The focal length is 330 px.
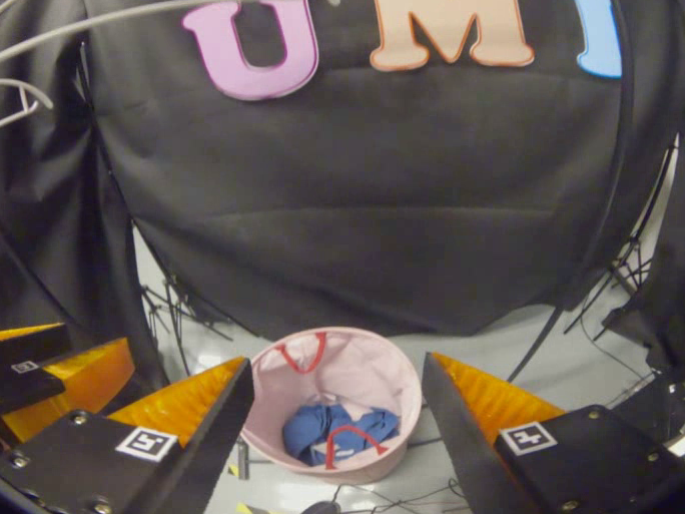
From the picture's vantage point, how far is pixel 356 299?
93.4 cm

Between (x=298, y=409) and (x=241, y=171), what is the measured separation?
2.326ft

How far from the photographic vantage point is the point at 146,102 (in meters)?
0.54

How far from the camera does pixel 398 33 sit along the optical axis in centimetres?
43.7

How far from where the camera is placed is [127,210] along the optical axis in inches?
29.57

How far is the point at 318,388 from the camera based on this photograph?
816 mm

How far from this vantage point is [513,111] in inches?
20.32

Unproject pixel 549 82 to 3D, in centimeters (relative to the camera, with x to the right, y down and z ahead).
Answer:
(42.8, -39.0, 45.5)

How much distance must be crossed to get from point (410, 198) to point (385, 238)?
0.441 ft

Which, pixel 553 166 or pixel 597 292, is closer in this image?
pixel 553 166

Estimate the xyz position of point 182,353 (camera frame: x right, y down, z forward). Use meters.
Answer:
(-0.605, 0.428, 1.067)

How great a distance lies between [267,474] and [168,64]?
1170mm

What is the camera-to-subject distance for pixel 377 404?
2.528 feet

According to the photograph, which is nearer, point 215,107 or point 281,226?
point 215,107

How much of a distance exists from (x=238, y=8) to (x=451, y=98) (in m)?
0.47

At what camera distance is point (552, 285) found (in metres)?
0.91

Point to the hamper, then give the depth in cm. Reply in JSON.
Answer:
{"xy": [352, 369], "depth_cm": 77.4}

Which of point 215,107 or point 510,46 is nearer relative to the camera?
point 510,46
